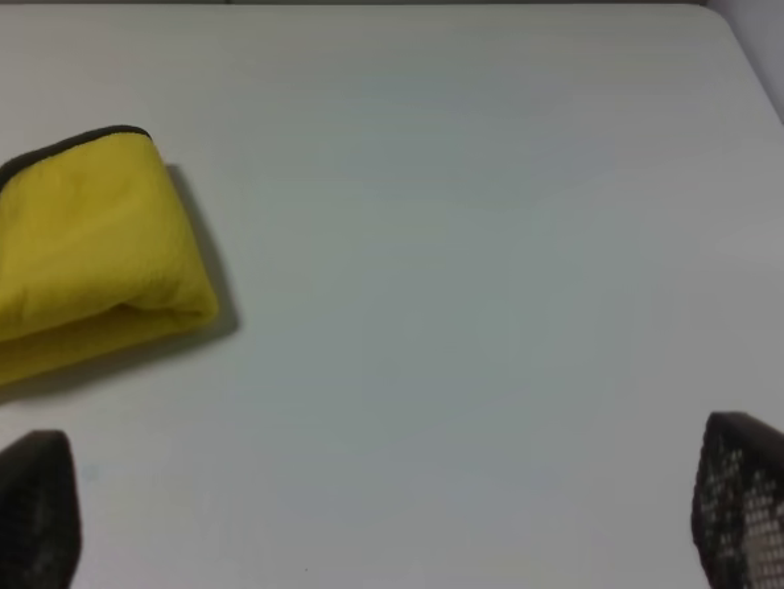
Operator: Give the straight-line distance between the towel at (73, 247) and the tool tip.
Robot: 35 cm
